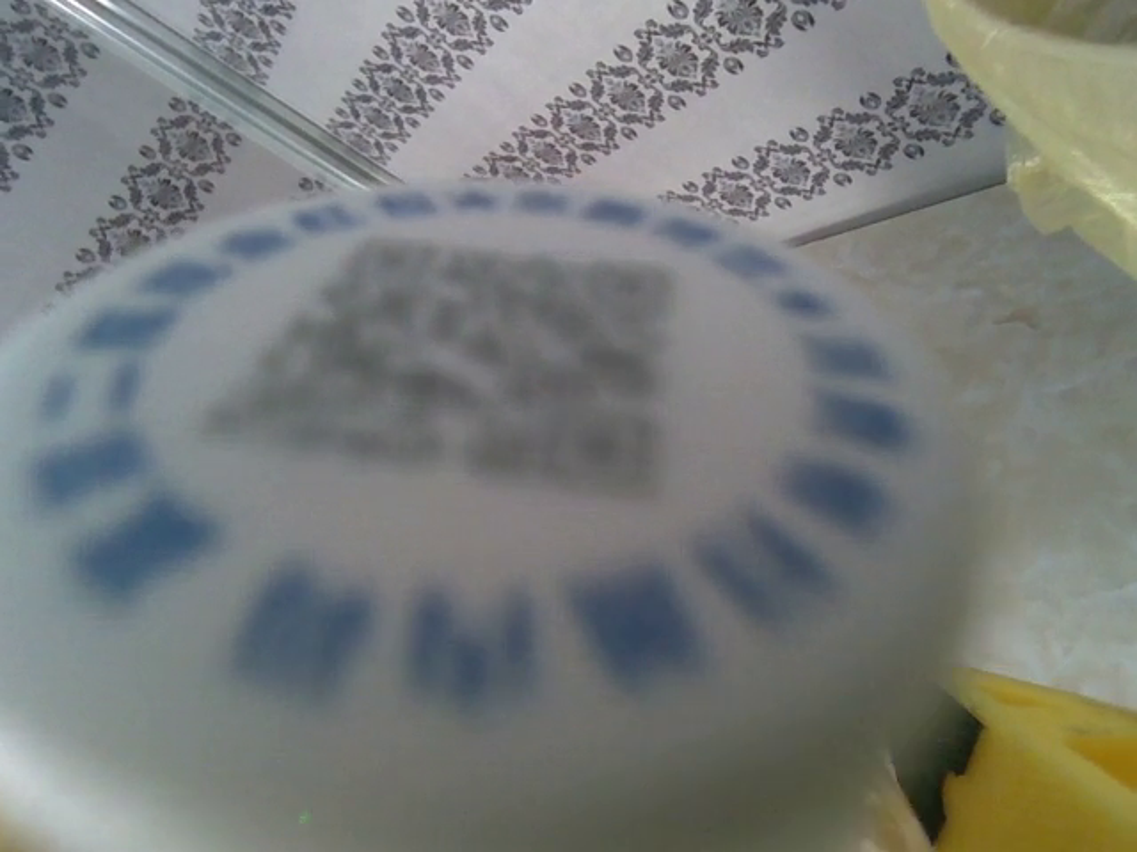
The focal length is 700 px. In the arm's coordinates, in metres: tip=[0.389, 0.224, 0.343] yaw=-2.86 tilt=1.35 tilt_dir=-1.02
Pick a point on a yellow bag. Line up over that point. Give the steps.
Yellow bag: at (1052, 63)
Going straight down, the gripper lands: right of the image
Gap right in the image ≈ 0.094 m (as if seen from straight overhead; perspective puts the point's pixel left of the landing spot)
Gap up in the image ≈ 0.090 m
Image right, in the arm's axes = (cos(yaw), sin(yaw)) = (cos(-2.86), sin(-2.86)) = (-0.961, -0.278)
Image up, in the arm's axes = (-sin(yaw), cos(yaw)) = (0.278, -0.961)
Move = gap right * image right + gap up * image up = 0.094 * (-0.961, -0.278) + 0.090 * (0.278, -0.961) = (-0.065, -0.113) m
New position = tip + move = (0.389, 0.224) + (-0.065, -0.113) = (0.324, 0.111) m
Distance to move = sqrt((-0.065)^2 + (-0.113)^2) = 0.130 m
Lined up to begin with (within 0.02 m)? 0.130 >= 0.02, so no
